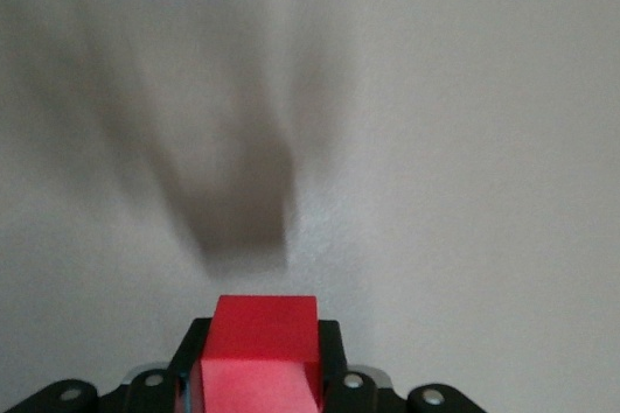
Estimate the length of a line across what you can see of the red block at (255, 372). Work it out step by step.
Physical size ≈ 3.5 cm
Edge pixels: (201, 372), (320, 372)
Apparent size = 320 - 201 = 119 px
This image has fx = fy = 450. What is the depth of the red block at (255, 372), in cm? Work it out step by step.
Distance = focal length · physical size / apparent size = 450 · 3.5 / 119 = 13.2 cm
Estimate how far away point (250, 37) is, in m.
0.165
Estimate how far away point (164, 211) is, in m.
0.188
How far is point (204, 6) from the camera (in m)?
0.161
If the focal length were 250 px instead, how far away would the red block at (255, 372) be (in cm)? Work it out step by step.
Distance = focal length · physical size / apparent size = 250 · 3.5 / 119 = 7.4 cm
